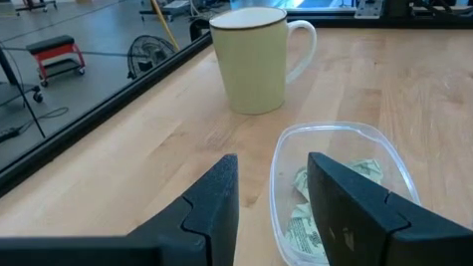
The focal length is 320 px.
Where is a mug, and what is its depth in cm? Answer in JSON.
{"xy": [252, 30], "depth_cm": 35.4}
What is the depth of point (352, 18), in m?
0.689
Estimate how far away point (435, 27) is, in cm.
63.4
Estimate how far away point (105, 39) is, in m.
4.044
